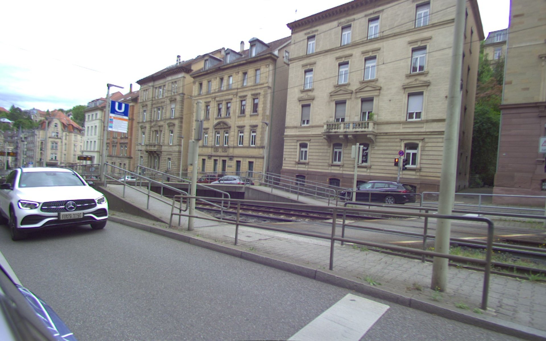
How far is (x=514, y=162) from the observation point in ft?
56.3

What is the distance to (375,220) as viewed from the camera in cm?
988

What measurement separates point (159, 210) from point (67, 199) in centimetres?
239

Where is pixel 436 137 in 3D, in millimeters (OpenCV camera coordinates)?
(11758, -2175, 19849)

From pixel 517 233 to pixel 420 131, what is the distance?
46.3ft

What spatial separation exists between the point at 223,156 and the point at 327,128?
48.2 ft

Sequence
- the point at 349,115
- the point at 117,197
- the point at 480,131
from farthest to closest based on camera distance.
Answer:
the point at 480,131 → the point at 349,115 → the point at 117,197

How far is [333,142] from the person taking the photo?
25146mm

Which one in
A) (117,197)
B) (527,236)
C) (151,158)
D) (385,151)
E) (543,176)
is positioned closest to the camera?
(527,236)

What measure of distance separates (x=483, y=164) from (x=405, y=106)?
51.7 feet

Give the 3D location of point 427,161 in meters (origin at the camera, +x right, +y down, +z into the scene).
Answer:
(11.29, -0.56, 20.19)

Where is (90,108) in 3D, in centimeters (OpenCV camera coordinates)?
(-4557, -1531, 7264)

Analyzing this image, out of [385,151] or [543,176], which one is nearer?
[543,176]

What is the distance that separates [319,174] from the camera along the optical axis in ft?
85.0

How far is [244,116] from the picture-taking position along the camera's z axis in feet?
107

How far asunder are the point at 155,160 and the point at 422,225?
45.5 meters

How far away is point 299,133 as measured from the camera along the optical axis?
27664 millimetres

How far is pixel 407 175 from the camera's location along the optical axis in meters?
21.1

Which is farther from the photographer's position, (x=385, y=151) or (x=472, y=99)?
(x=472, y=99)

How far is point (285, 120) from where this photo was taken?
2887 cm

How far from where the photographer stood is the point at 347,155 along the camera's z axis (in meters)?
24.3

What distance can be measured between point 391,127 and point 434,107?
3125 mm

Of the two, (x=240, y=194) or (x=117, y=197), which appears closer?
(x=117, y=197)
